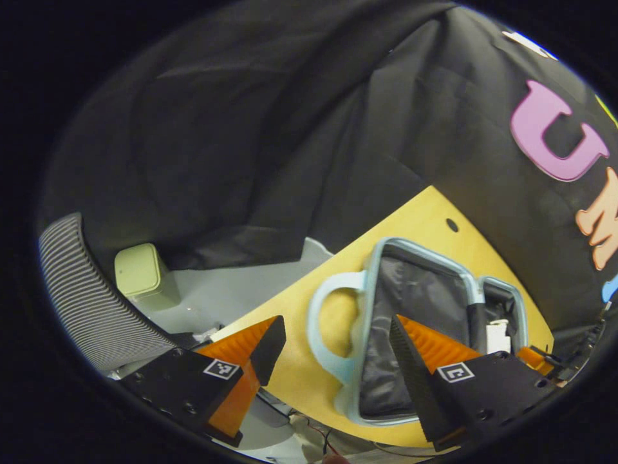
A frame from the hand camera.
Question: Is the gap between the camera and pixel 296,286 smaller than 14 cm? True or false?
Answer: False.

Question: What is the depth value of pixel 205,103 in cm? Reply in plain English.
Answer: The camera sees pixel 205,103 at a depth of 32.0 cm.

Question: Say the depth of pixel 292,275. Give it in cm. Reply in plain English.
Answer: Pixel 292,275 has a depth from the camera of 96.5 cm.

Question: depth of pixel 244,230
Give it in cm. Reply in plain English.
Answer: Relative to the camera, pixel 244,230 sits at a depth of 81.3 cm.

Question: From where the camera stands, is pixel 374,252 or pixel 247,341 closer? Reply in plain English.
Answer: Out of pixel 374,252 and pixel 247,341, closest to the camera is pixel 247,341.

Question: Could you estimate how far pixel 456,209 is from the camera in cm? Reply in plain English.
Answer: The scene depth at pixel 456,209 is 56.5 cm.

Question: Please give distance of pixel 247,341 from pixel 456,209. Give it in cm. Reply in plain English.
Answer: The distance from pixel 247,341 to pixel 456,209 is 72.7 cm.

